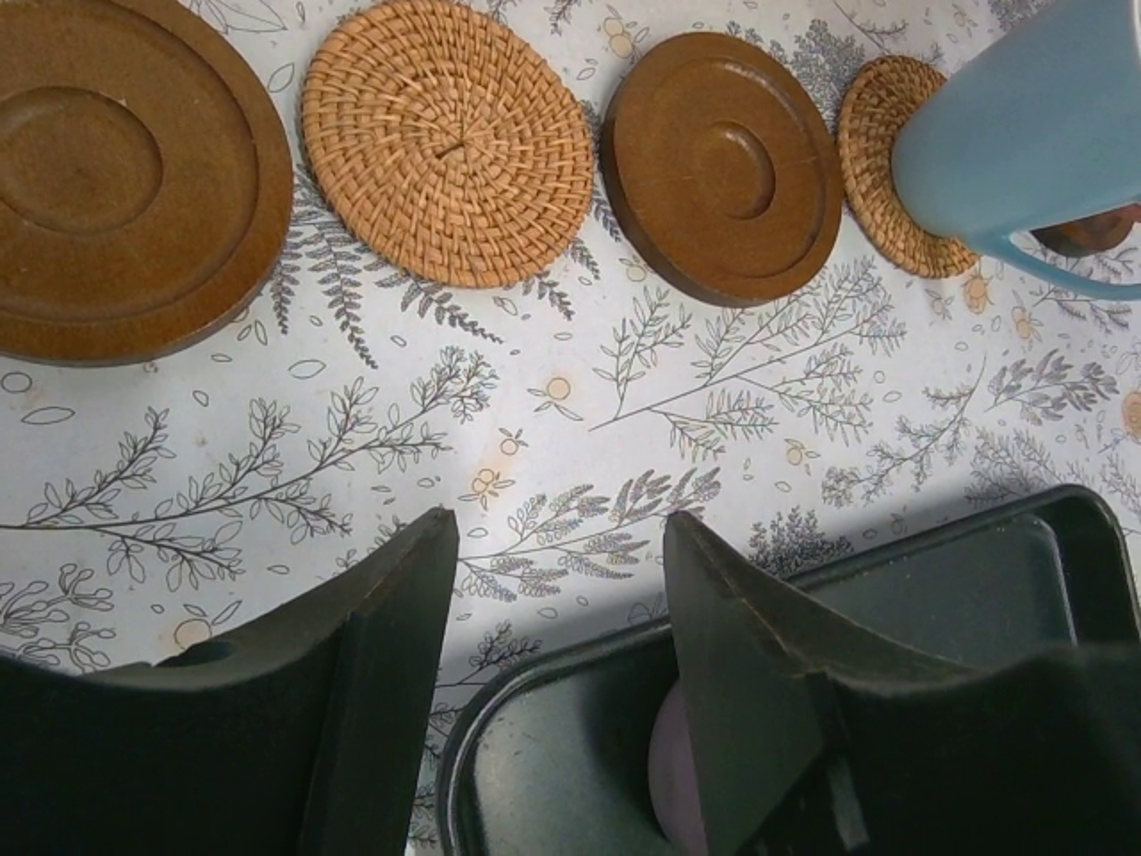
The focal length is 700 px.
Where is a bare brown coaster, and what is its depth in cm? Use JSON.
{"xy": [450, 147], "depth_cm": 22.8}
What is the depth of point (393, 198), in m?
0.218
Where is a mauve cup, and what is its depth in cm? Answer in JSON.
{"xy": [674, 798], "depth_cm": 21.7}
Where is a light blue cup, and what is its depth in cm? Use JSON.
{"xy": [1027, 141], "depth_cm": 25.2}
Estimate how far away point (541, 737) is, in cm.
22.8
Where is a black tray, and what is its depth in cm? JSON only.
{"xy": [544, 757], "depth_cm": 22.8}
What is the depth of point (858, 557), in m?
0.263
